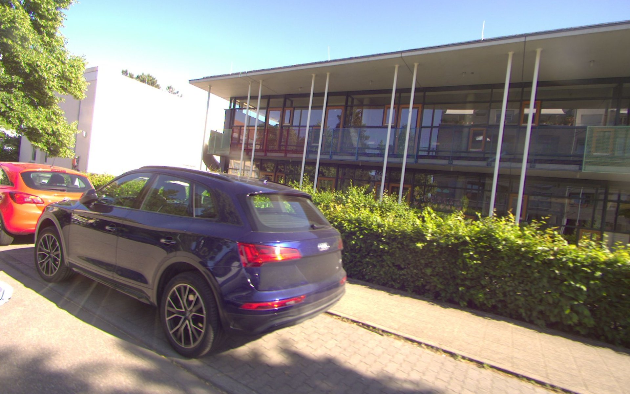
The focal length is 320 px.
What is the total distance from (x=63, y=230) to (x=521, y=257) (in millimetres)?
6367

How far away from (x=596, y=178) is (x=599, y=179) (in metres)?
0.48

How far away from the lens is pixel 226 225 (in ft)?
9.46

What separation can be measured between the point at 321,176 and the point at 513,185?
10.5m

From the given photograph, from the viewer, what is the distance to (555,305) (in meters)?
4.62

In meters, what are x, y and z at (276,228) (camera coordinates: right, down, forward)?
(-0.37, 0.19, 2.93)

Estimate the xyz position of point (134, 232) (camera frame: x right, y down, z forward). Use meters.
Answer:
(-1.86, 0.27, 3.30)

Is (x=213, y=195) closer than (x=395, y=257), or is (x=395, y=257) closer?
(x=213, y=195)

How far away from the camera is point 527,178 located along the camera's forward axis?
40.9ft

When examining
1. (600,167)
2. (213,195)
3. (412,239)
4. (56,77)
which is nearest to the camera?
(213,195)

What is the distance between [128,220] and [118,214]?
0.80ft

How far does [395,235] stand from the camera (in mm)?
5956

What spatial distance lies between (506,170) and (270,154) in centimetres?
1045

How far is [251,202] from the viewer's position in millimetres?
3032

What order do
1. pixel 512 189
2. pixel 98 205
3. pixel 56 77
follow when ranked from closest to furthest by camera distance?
1. pixel 98 205
2. pixel 56 77
3. pixel 512 189

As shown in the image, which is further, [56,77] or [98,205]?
[56,77]

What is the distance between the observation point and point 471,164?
11686 mm

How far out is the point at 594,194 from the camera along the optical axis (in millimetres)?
12850

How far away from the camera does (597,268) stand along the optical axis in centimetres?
449

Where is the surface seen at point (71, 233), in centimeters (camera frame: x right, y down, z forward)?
(-298, 33, 395)

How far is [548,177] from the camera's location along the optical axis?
1215cm

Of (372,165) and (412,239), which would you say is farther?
(372,165)

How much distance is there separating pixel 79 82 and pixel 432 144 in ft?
41.6
